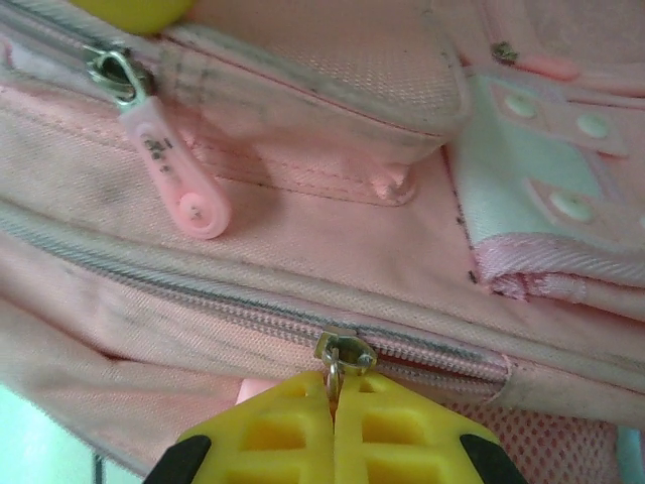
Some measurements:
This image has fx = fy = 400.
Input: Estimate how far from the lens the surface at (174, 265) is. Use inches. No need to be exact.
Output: 3 inches
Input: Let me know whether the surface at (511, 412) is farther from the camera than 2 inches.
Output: yes
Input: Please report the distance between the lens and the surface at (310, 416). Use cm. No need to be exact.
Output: 7 centimeters
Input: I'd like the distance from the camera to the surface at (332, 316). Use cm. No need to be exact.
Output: 9 centimeters
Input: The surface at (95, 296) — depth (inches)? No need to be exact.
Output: 4 inches
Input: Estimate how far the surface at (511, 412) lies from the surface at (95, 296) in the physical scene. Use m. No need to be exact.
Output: 0.11 meters
